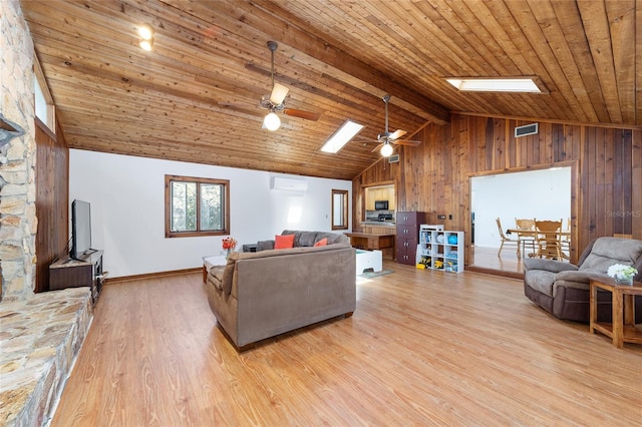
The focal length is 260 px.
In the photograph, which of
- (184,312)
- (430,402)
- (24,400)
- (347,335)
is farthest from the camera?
(184,312)

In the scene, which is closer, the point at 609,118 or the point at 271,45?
the point at 271,45

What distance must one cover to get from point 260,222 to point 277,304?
4421mm

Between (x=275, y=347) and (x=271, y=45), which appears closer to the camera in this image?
(x=275, y=347)

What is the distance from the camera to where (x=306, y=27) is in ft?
10.7

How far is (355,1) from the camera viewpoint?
8.13 ft

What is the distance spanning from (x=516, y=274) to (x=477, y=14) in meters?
4.78

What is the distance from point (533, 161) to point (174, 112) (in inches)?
259

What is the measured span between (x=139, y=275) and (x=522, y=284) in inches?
288

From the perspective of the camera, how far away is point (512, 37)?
2502 millimetres

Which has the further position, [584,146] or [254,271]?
[584,146]

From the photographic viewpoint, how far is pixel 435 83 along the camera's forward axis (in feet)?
13.8

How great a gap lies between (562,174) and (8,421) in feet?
37.1

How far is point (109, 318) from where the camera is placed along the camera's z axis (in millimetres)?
3230

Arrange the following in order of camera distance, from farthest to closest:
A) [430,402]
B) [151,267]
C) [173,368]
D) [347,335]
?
1. [151,267]
2. [347,335]
3. [173,368]
4. [430,402]

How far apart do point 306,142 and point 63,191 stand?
4477 mm

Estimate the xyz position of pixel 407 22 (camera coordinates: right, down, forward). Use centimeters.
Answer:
(89, -196, 266)

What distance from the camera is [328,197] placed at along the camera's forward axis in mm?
8250

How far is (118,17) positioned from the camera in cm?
275

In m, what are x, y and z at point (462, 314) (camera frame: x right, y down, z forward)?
(1.85, 1.31, 3.37)

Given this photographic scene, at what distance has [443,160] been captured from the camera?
6.23 m

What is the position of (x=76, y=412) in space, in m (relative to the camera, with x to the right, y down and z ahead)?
(-1.60, 1.31, 1.70)

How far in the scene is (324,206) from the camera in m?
8.15
